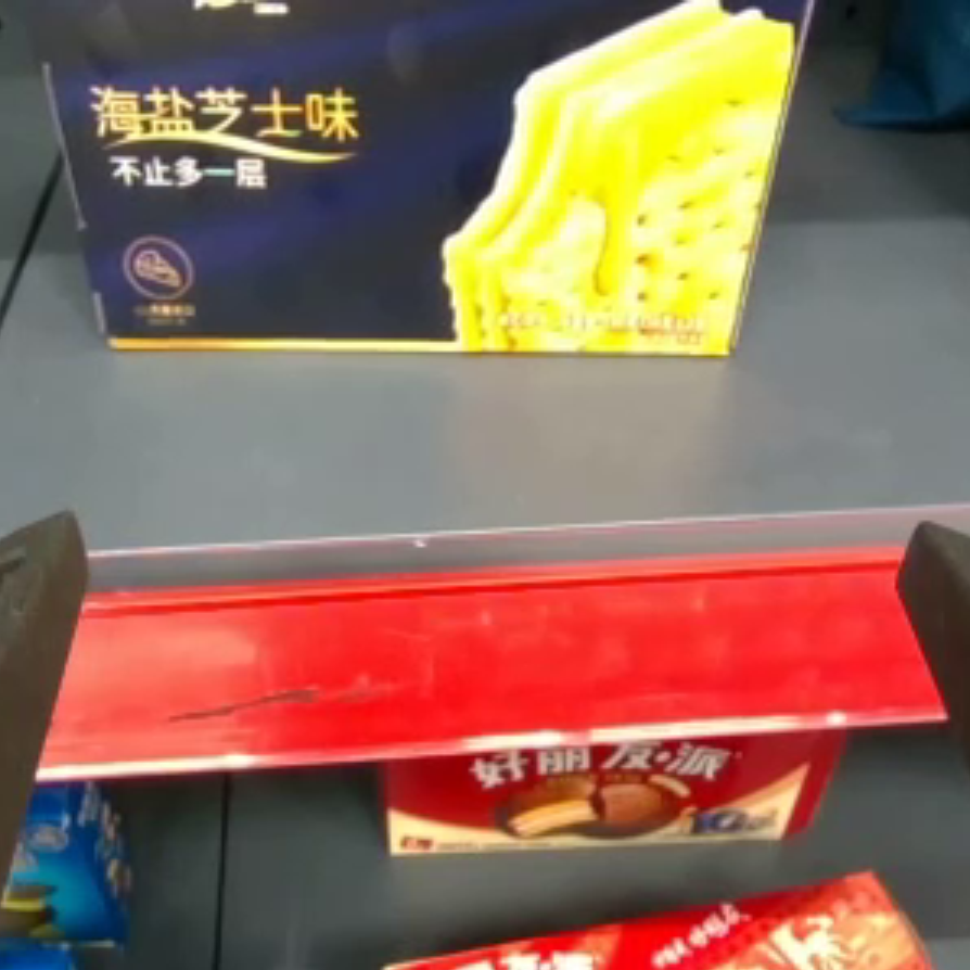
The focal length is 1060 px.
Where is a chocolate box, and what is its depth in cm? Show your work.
Location: (714, 786)
Edge pixels: (389, 807), (824, 783)
Apparent size = √((824 − 389)² + (807 − 783)²) = 436 px
Physical size ≈ 26.1 cm
Distance = focal length × physical size / apparent size = 1060 × 26.1 / 436 = 63.5 cm
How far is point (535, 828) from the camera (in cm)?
65.7
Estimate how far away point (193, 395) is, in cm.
27.4
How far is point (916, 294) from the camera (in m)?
0.317
